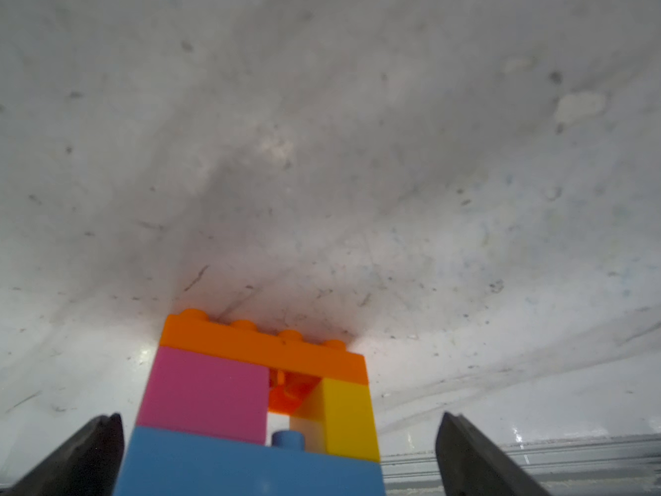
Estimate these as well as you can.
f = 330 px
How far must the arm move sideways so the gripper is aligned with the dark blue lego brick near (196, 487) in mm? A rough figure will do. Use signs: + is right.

-19

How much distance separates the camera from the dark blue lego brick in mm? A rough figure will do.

74

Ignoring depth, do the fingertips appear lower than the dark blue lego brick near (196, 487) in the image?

no

